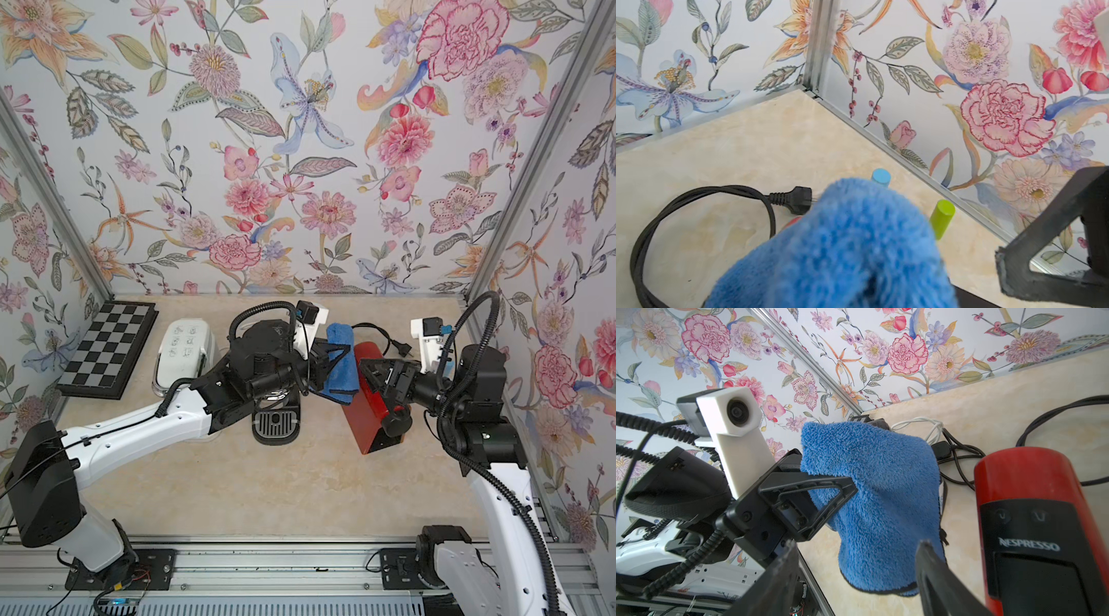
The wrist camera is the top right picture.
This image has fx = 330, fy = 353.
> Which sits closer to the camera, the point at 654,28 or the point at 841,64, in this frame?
The point at 654,28, it seems.
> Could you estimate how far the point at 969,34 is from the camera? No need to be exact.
The point at 969,34 sits about 528 millimetres away.
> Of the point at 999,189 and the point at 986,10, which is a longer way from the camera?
That would be the point at 999,189.
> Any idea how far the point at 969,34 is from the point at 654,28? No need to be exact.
Best guess: 466 millimetres.
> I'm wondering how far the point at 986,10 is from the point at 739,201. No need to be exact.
Just about 460 millimetres.
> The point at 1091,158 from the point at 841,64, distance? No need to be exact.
I get 521 millimetres.
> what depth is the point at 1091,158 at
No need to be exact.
The depth is 477 millimetres.
